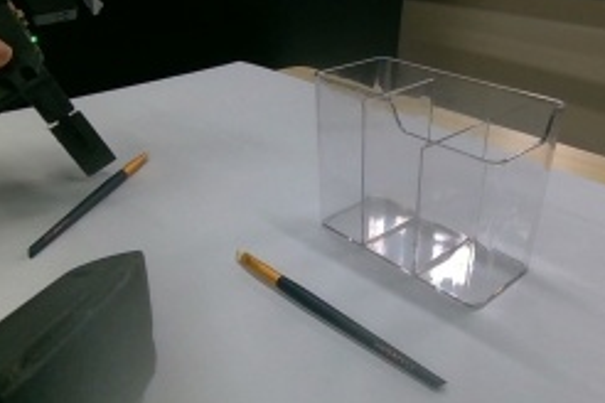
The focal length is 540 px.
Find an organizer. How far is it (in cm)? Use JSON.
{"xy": [453, 229], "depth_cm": 26.9}
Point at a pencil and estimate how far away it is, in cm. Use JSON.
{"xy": [264, 271], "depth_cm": 30.2}
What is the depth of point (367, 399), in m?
0.232
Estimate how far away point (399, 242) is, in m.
0.303
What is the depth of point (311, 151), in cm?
46.1
